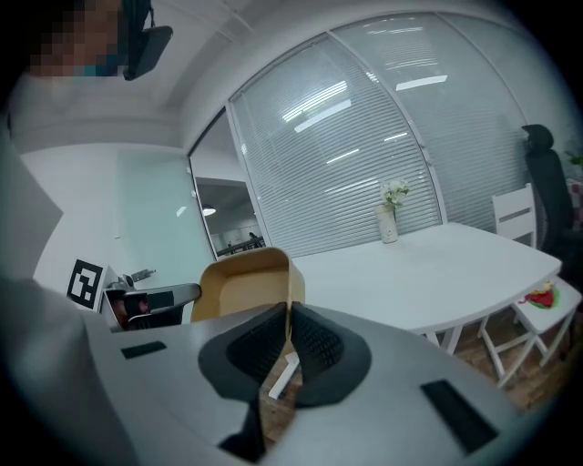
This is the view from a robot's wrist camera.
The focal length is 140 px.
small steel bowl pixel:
no small steel bowl visible
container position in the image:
(238, 285)
